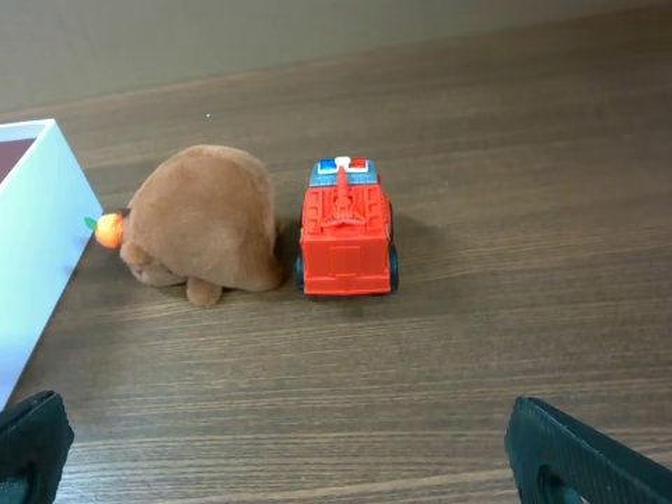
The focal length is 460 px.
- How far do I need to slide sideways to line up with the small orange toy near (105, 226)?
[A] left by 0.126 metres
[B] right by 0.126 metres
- A
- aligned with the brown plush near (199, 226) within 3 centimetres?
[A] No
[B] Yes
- A
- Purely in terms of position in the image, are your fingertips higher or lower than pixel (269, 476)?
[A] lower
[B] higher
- B
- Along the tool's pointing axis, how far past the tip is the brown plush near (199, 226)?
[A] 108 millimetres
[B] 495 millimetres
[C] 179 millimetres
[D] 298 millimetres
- C
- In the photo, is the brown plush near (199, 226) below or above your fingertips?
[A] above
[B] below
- A
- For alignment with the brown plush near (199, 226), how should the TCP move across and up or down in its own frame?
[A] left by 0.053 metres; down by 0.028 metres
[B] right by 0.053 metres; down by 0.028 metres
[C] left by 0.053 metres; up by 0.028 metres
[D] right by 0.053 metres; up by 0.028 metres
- A
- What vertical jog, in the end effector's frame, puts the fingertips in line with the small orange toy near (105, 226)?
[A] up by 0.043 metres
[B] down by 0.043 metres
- B
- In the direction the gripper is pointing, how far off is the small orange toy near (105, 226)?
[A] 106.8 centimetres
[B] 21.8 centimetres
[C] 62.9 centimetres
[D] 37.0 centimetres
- B
